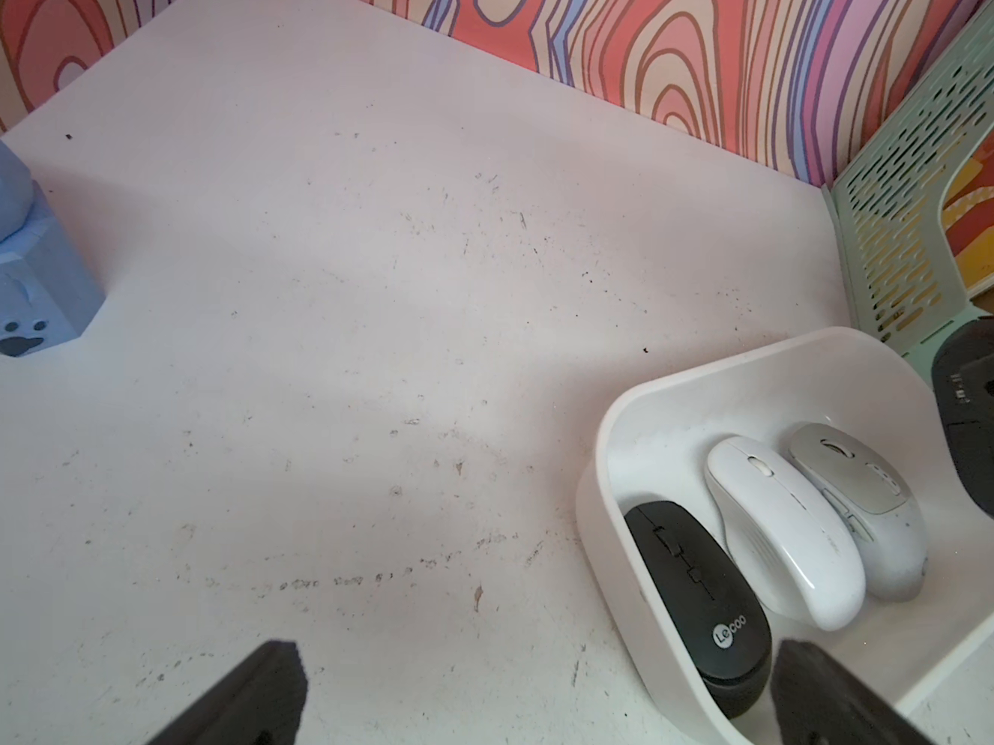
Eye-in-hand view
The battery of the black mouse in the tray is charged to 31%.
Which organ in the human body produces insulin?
The pancreas
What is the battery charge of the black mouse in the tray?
31%
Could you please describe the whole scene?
A worn white surface marked with scratches and specks stands before a backdrop of colourful swirling patterns. A white tray at the lower right contains computer mice, and a pale green perforated item stands behind it. A blue object with a paw-like design is partly visible on the left, and dark gripper fingers appear along the bottom edge.
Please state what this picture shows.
The picture shows a scuffed white surface with a white tray of computer mice, a blue object at the left edge and a pale green perforated item at the right.
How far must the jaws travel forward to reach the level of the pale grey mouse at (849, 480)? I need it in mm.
Around 181 millimetres.
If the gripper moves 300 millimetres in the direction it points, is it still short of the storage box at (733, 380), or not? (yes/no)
No.
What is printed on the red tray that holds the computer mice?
The tray that holds the computer mice is white, not red.
